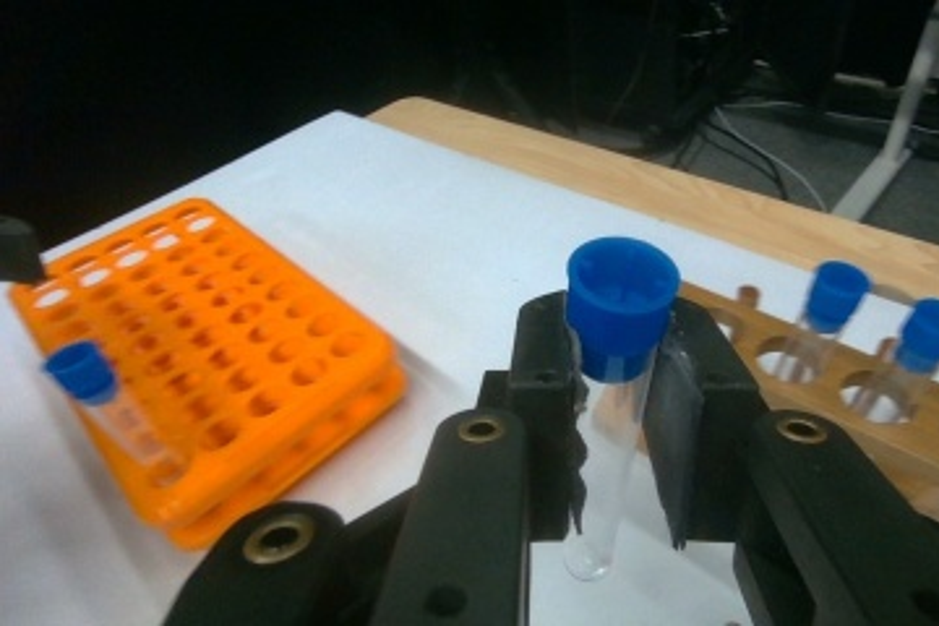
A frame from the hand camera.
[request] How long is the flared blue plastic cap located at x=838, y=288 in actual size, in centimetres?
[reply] 2.1
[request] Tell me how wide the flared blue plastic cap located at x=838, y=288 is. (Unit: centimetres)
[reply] 1.4
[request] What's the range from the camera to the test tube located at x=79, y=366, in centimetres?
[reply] 18.9
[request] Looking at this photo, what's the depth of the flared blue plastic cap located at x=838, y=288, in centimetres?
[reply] 16.9
